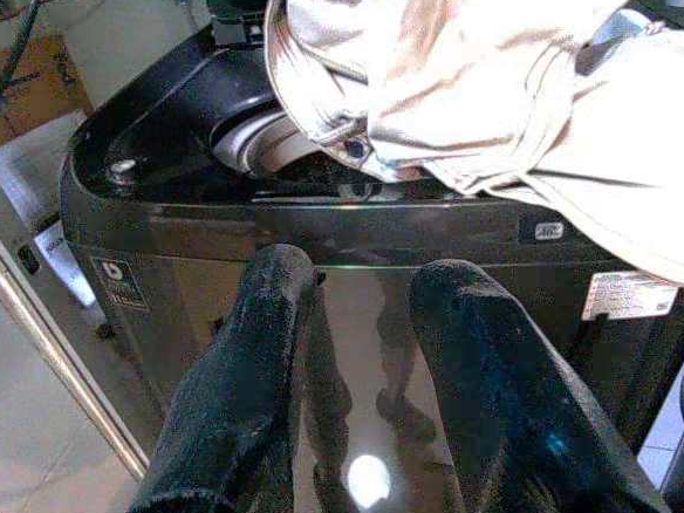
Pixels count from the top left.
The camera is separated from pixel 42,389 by 20.1 inches.
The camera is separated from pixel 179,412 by 2.4 inches.
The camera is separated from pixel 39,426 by 20.4 inches.
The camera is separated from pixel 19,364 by 19.1 inches.
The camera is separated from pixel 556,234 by 11.6 inches.
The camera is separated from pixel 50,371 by 20.3 inches.
